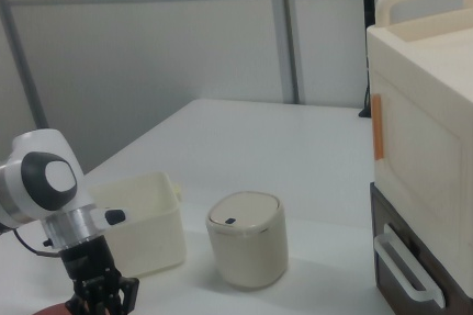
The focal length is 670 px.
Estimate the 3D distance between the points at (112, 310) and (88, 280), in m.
0.061
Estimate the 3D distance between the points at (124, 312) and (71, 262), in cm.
11.3
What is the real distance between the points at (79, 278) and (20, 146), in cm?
21.7
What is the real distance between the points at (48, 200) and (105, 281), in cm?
17.8
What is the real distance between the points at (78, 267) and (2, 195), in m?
0.169
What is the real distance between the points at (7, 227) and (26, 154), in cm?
11.1
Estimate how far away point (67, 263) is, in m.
1.044
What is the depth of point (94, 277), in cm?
106.5
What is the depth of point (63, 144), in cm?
103.0
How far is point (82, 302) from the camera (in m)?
1.097
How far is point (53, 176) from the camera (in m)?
0.949
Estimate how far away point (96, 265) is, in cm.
104.2
